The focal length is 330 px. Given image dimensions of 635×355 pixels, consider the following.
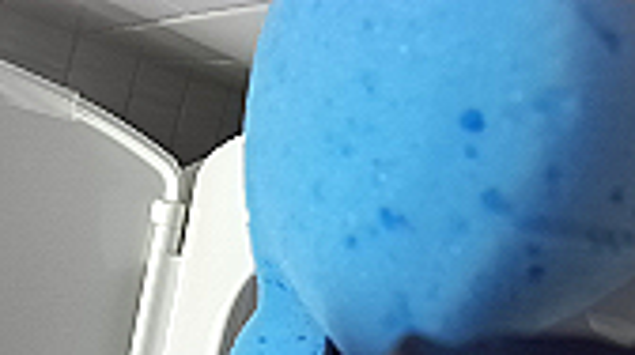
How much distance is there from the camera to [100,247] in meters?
0.269

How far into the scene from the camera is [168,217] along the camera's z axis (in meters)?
0.275

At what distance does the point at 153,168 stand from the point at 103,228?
0.205 ft

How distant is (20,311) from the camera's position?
24.4cm

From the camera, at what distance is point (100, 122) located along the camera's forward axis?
249 mm

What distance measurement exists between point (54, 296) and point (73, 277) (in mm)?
18

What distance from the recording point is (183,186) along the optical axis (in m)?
0.286

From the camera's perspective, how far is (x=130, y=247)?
278 millimetres

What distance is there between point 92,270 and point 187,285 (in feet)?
0.251

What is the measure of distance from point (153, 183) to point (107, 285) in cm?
9.1

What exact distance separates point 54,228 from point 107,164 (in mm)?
63

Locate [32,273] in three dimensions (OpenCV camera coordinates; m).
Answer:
(-0.211, 0.071, 0.250)

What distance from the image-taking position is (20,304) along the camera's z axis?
0.801 ft

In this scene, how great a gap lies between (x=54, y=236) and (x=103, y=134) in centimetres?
8.9

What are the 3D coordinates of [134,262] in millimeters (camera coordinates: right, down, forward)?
(-148, 70, 280)

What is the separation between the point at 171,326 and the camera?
27.0 centimetres

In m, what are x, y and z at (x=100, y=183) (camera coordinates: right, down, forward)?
(-0.169, 0.002, 0.267)

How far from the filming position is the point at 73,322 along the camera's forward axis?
0.261 m
